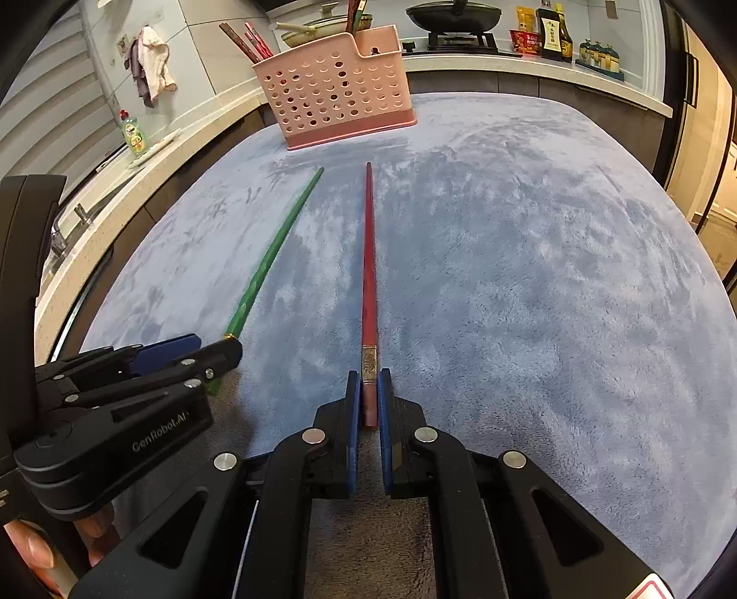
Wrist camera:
the surface at (288,261) camera depth (inches): 7.7
less depth (the surface at (558,236) vs the surface at (561,299)): surface at (561,299)
proximity winner the surface at (387,525) vs the surface at (544,136): surface at (387,525)
the surface at (282,187) depth from viewpoint (inches): 10.8
